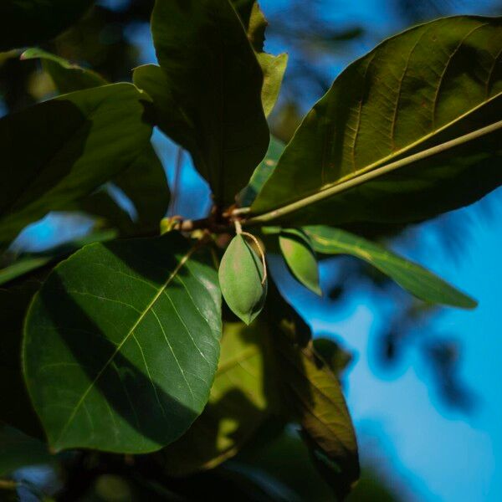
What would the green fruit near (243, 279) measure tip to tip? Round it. 2 inches.
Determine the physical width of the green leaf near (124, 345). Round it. 5 inches.
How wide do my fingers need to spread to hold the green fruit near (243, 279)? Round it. 1 inch.
